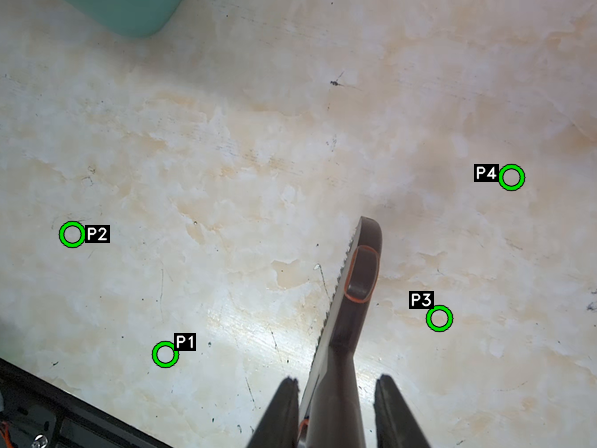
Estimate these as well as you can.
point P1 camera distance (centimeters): 35.8
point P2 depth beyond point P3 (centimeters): 10.8
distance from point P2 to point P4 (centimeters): 48.6
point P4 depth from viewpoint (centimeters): 26.4
